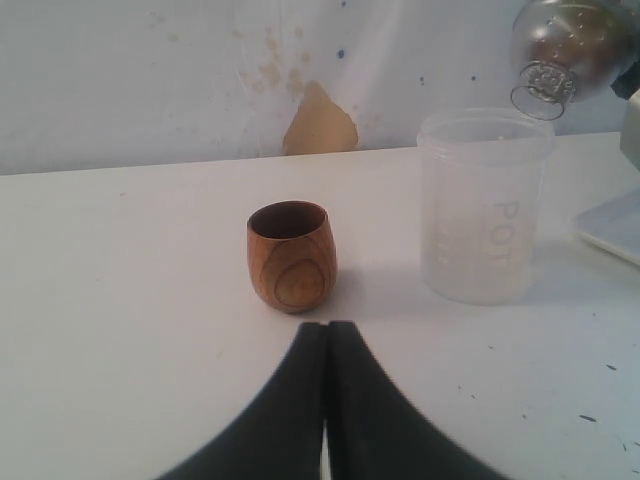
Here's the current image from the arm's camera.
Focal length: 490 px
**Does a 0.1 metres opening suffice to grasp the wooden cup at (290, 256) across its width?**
yes

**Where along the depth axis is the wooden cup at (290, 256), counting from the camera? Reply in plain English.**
The estimated depth of the wooden cup at (290, 256) from the camera is 37.3 centimetres.

